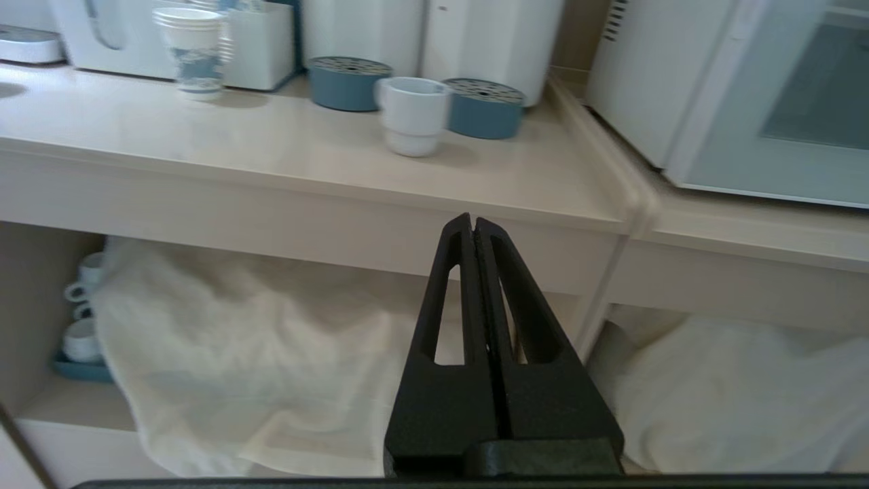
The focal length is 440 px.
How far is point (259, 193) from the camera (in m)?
0.445
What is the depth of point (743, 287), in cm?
48.1
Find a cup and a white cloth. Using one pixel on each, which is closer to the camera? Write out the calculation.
Cup: pixel (411, 99), depth: about 46.5 cm
White cloth: pixel (254, 341), depth: about 69.9 cm
Depths: 46.5 < 69.9
Closer: cup
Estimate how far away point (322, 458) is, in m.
0.702
